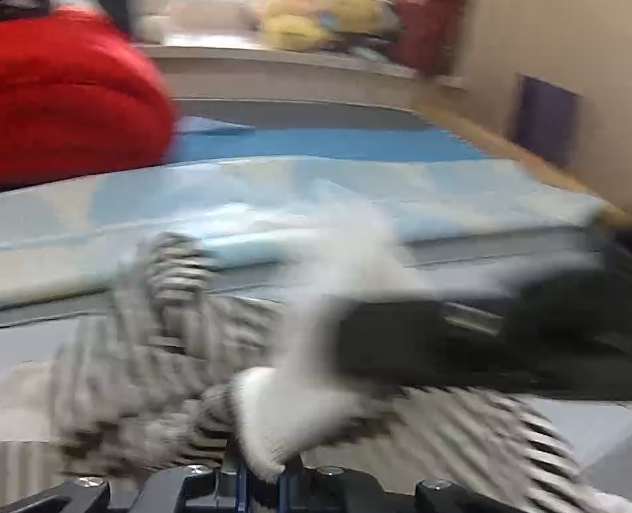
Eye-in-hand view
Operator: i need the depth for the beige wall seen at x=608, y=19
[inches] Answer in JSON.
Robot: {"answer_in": 46.0}
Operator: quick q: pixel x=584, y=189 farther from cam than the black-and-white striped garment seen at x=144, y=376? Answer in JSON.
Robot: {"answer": true}
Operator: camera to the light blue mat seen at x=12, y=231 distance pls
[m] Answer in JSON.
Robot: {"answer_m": 0.545}
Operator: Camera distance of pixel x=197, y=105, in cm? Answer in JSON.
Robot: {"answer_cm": 113.2}
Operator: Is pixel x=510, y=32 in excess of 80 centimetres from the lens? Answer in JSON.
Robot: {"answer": true}
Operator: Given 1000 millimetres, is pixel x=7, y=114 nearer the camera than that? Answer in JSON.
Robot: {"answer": true}
